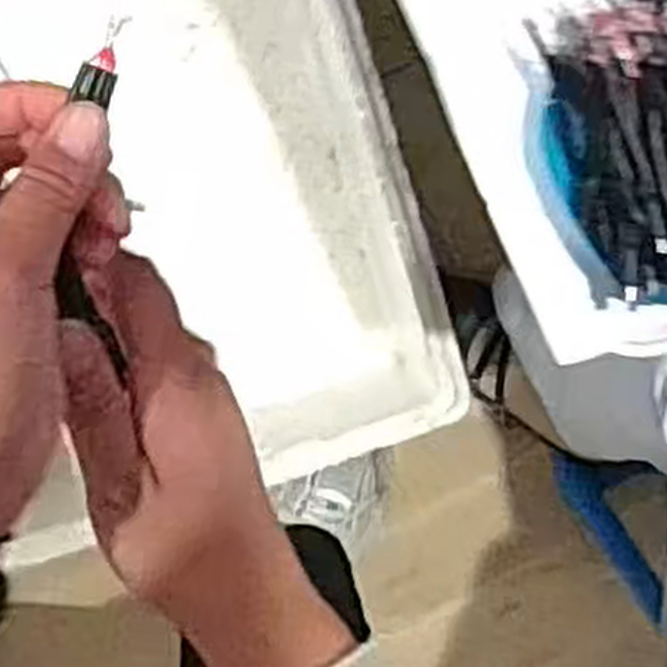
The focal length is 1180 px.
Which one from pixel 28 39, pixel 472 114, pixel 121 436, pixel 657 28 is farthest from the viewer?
pixel 28 39

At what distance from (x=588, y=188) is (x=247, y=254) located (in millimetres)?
547

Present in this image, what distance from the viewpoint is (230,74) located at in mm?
1030

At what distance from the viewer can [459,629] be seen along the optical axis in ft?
3.807

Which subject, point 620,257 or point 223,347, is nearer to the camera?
point 620,257

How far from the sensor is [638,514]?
105.2 centimetres

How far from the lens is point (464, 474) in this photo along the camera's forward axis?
1.133 m

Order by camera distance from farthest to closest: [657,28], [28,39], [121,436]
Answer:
1. [28,39]
2. [657,28]
3. [121,436]

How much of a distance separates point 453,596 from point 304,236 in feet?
1.223

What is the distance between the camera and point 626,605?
3.575 ft

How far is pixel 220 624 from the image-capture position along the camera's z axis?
38.6cm

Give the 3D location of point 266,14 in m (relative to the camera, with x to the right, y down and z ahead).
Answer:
(-0.059, -0.283, 1.020)

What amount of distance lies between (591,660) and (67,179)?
90.3 centimetres

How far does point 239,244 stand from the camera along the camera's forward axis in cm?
106.2

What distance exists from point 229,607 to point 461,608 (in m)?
0.804

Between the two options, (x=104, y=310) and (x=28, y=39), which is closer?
(x=104, y=310)

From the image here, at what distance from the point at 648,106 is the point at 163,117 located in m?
0.586

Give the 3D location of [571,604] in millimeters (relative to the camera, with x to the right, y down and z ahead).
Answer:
(220, 247, 1117)

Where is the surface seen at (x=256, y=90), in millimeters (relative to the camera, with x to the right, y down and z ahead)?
(-69, -217, 1036)

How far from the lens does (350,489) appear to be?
1.092 metres

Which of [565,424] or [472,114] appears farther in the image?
[565,424]

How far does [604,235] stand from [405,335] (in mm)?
530

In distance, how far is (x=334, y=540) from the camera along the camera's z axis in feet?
3.492
